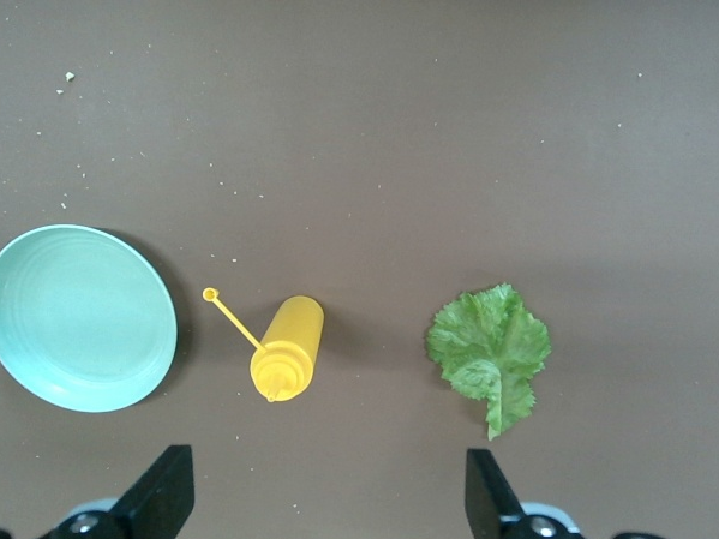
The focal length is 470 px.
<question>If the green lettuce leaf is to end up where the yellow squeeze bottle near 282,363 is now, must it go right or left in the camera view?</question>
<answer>left</answer>
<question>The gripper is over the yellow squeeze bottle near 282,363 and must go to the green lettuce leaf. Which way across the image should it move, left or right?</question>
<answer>right</answer>
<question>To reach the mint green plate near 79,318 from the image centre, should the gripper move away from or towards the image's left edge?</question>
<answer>towards</answer>
